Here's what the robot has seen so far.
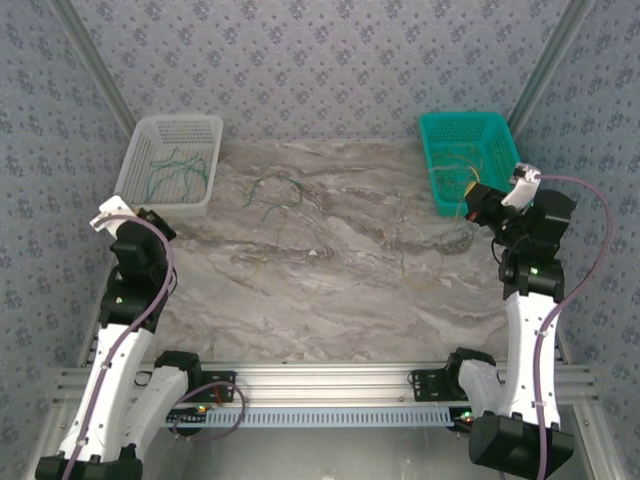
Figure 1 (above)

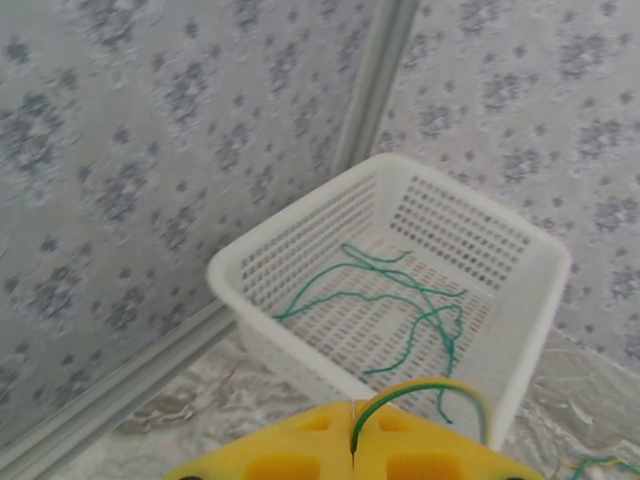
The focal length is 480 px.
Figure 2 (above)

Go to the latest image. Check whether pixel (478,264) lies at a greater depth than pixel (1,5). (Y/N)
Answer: Y.
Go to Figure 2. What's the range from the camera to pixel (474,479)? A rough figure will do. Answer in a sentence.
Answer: The z-distance from the camera to pixel (474,479) is 6 cm.
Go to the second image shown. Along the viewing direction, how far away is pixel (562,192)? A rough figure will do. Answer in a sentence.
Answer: The distance from the camera to pixel (562,192) is 53 cm.
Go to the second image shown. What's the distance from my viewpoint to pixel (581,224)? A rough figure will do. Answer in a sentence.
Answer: Measured from the camera, pixel (581,224) is 53 cm away.
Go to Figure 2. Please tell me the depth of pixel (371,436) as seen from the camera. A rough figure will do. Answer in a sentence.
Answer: The camera is separated from pixel (371,436) by 7 cm.
